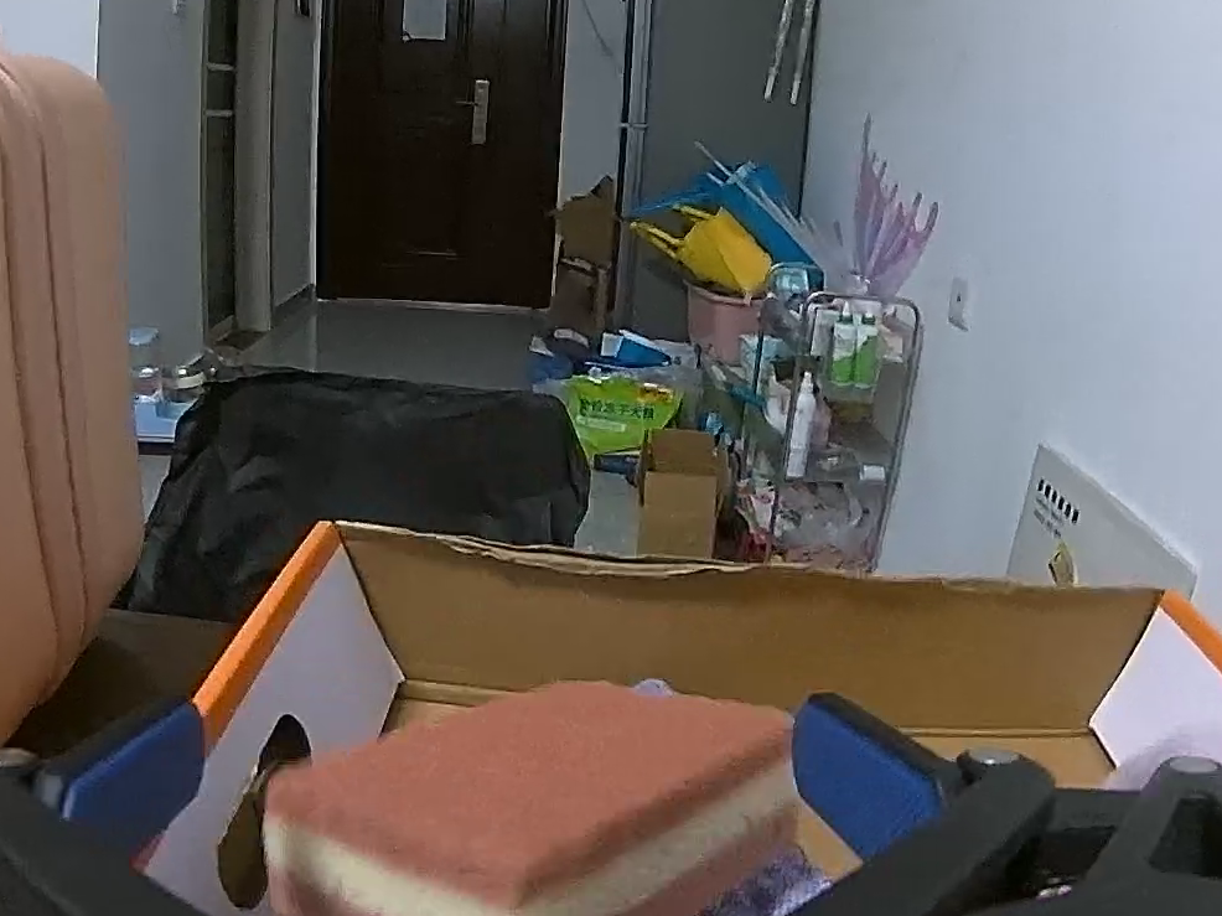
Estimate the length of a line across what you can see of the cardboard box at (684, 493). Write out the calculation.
Physical size: about 17.2 cm
Edges: (640, 493), (722, 494)
Apparent size = sqrt((722 - 640)^2 + (494 - 493)^2) = 82 px
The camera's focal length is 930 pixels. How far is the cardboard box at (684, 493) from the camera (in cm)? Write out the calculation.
Depth = focal length * physical size / apparent size = 930 * 17.2 / 82 = 195.1 cm
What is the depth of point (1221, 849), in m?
0.07
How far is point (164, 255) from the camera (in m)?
2.80
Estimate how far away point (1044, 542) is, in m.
1.15
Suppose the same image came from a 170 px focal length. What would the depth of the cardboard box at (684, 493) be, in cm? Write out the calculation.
Depth = focal length * physical size / apparent size = 170 * 17.2 / 82 = 35.7 cm
